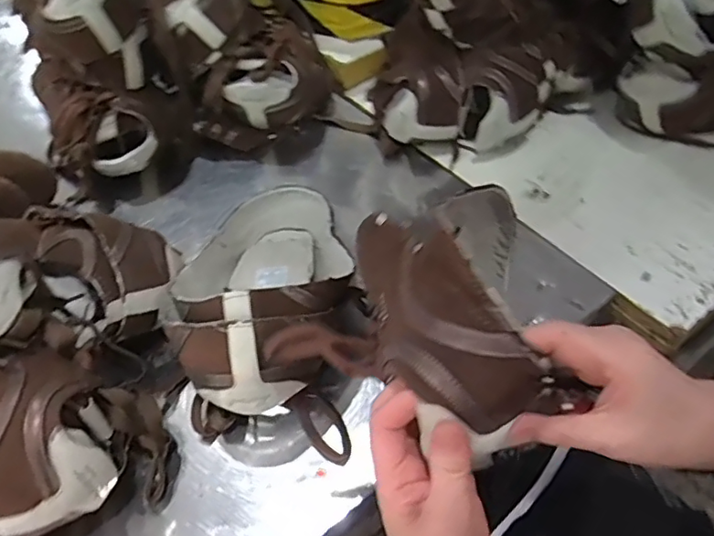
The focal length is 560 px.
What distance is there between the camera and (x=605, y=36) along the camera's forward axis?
2.305 ft

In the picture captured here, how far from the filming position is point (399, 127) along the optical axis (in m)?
0.679

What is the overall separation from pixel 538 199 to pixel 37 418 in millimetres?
541

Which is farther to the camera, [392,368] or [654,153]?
[654,153]

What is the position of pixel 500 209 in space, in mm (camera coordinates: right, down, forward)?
(125, -51, 489)

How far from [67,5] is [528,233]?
55.7 cm

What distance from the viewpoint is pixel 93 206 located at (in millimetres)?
724

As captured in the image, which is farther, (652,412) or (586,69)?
(586,69)

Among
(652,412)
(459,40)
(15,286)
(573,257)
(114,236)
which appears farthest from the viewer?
(459,40)

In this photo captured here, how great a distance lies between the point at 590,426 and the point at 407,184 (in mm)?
460

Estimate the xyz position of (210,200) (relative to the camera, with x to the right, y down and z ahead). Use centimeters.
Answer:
(-19.3, -8.8, 74.0)

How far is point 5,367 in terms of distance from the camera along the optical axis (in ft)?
1.328

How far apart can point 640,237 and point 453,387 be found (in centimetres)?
41.7

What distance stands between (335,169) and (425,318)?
1.537 ft

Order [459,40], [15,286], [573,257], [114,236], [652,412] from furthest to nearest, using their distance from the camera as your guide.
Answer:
[459,40] → [573,257] → [114,236] → [15,286] → [652,412]

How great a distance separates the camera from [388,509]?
1.003 feet

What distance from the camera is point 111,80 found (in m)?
0.680

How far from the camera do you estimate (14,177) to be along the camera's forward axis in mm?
657

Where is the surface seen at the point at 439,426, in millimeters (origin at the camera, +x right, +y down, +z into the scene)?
(44, 84, 297)

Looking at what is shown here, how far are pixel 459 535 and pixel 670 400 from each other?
0.415 feet

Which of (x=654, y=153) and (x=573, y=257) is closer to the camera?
(x=573, y=257)

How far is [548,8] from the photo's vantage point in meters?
0.671

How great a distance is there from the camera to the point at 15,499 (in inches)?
14.61
